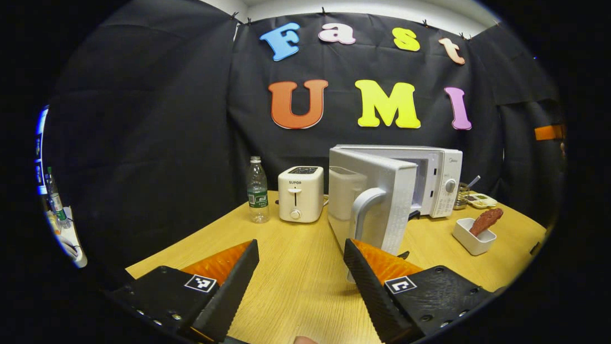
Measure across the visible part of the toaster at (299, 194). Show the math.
Real size ≈ 12.6 cm
Edge pixels: (278, 194), (323, 194)
Size in pixels = 323 − 278 = 45 px
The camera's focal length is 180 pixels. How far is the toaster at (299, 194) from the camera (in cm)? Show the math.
Depth = focal length × real size / size in pixels = 180 × 12.6 / 45 = 50.4 cm
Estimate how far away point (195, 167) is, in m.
0.688
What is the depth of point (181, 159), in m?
0.629
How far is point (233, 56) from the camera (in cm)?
80.1
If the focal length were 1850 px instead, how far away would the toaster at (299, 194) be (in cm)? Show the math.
Depth = focal length × real size / size in pixels = 1850 × 12.6 / 45 = 518.0 cm
